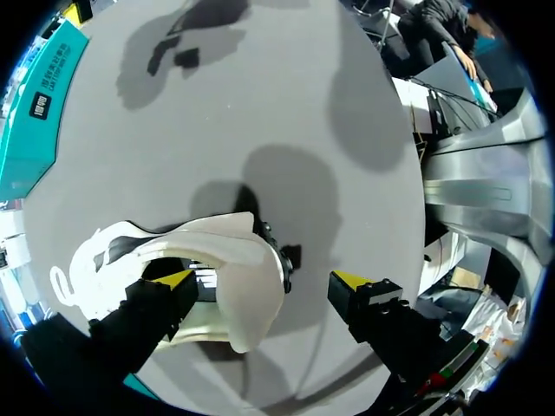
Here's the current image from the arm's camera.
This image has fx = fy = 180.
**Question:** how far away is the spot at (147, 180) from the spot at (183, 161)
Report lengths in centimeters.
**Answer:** 5.0 cm

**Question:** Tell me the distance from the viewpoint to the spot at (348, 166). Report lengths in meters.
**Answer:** 0.194 m

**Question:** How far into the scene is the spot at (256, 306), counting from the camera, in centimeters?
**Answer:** 7.3 cm

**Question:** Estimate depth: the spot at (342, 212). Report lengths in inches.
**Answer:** 7.8 in

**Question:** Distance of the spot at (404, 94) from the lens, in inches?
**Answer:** 16.3 in

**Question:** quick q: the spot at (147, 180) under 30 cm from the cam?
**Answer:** Yes

